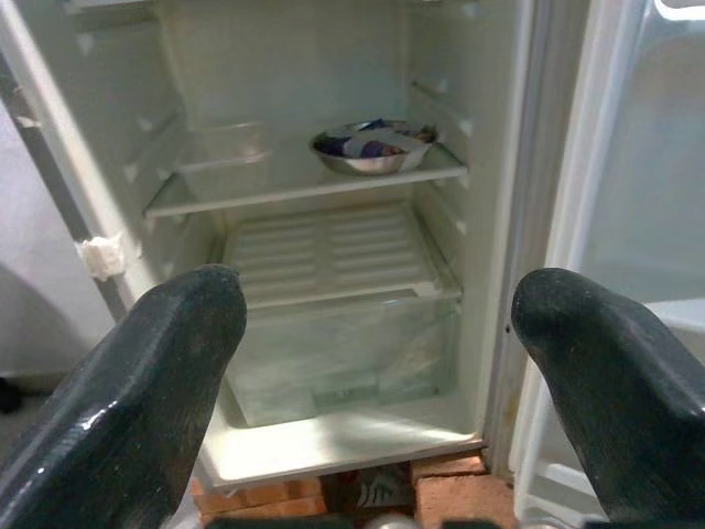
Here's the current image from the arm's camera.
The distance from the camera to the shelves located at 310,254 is 70 cm.
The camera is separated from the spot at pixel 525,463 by 49 cm.
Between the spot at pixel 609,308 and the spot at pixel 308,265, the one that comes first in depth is the spot at pixel 609,308.
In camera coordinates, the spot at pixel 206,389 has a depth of 8 cm.
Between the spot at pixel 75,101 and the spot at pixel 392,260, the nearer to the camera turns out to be the spot at pixel 75,101.
